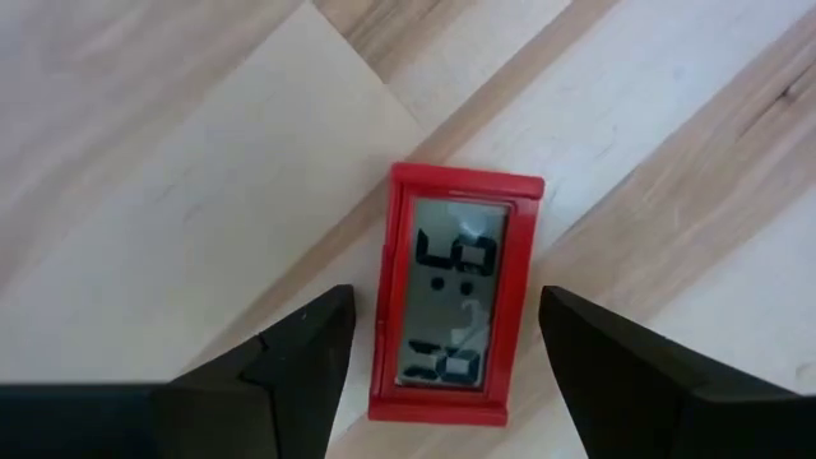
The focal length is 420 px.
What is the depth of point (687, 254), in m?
0.11
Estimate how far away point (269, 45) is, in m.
0.10
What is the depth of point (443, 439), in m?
0.12
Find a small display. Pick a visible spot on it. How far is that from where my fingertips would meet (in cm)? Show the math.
Where the fingertips would meet: pixel (448, 302), depth ≈ 10.9 cm
Small display: pixel (457, 233), depth ≈ 10.1 cm
Ahead = object depth − fingertip depth = 10.1 − 10.9 = -0.8 cm
Right of the fingertips ≈ 0.1 cm
Down from the fingertips ≈ -1.8 cm
Distance = √(ahead² + right² + down²) = √((-0.8)² + 0.1² + (-1.8)²) = 2.0 cm
